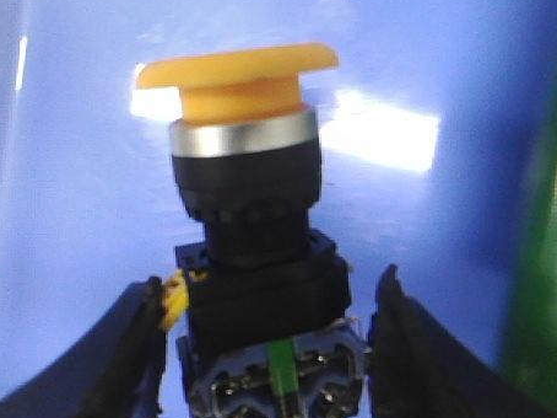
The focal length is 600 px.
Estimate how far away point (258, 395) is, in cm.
12.2
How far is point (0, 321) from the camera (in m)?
0.216
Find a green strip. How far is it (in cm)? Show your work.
Pixel: (281, 348)
Edge pixels: (279, 340), (286, 392)
Size in pixels = √((286 - 279)² + (392 - 340)²) = 52 px
Real size ≈ 1.1 cm
Distance from the camera = focal length · real size / size in pixels = 600 · 1.1 / 52 = 12.7 cm
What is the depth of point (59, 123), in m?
0.207
